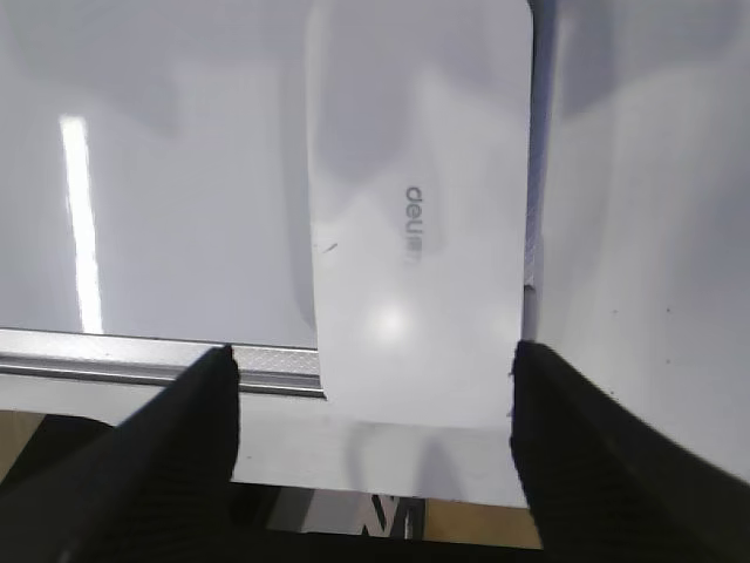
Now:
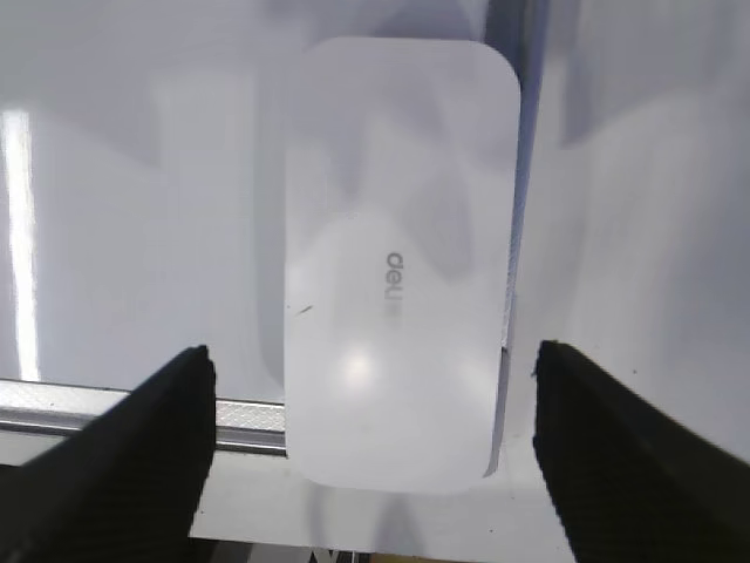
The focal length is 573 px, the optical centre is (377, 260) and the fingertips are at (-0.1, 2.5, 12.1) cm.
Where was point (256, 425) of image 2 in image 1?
[295, 369]
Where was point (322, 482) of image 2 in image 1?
[361, 418]
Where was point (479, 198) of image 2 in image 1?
[495, 133]
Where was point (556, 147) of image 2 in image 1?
[575, 110]
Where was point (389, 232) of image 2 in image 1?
[407, 167]
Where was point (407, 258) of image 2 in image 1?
[425, 192]
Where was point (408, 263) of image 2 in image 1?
[427, 197]
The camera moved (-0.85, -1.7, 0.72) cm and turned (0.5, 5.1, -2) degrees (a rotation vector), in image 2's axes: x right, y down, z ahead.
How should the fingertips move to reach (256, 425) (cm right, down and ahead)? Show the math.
In image 1: (295, 369)
Lens distortion: small
Corrected for the turn = (295, 369) rotated by (-0.5, -5.1, 2) degrees = (238, 372)
Disparity in y = 372 − 425 = -53 px
Pixels from centre = 372 − 260 = 112 px
Depth = (focal length × move down − pixels from centre × move ahead) / disparity = (573 × (-1.7) − 112 × 0.72) / (-53) = (-974.1 − 80.64) / (-53) = -1054.74 / (-53) = 19.9 cm
Right of the camera = (x − centre x) × depth / focal length = (256 − 377) × 19.9 / 573 = -4.2 cm
Down from the camera = (y − centre y) × depth / focal length = (425 − 260) × 19.9 / 573 = 5.7 cm
Offset = (right, down, depth) − fingertips = (-4.2, 5.7, 19.9) − (-0.1, 2.5, 12.1) = (-4.1, 3.2, 7.8) cm
Would the fingertips close on that exact spot? no
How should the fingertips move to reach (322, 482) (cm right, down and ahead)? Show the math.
In image 1: (361, 418)
Lens distortion: small
Corrected for the turn = (361, 418) rotated by (-0.5, -5.1, 2) degrees = (304, 423)
Disparity in y = 423 − 482 = -59 px
Pixels from centre = 423 − 260 = 163 px
Depth = (focal length × move down − pixels from centre × move ahead) / disparity = (573 × (-1.7) − 163 × 0.72) / (-59) = (-974.1 − 117.36) / (-59) = -1091.46 / (-59) = 18.5 cm
Right of the camera = (x − centre x) × depth / focal length = (322 − 377) × 18.5 / 573 = -1.8 cm
Down from the camera = (y − centre y) × depth / focal length = (482 − 260) × 18.5 / 573 = 7.2 cm
Offset = (right, down, depth) − fingertips = (-1.8, 7.2, 18.5) − (-0.1, 2.5, 12.1) = (-1.7, 4.7, 6.4) cm
Would the fingertips close on that exact spot? no
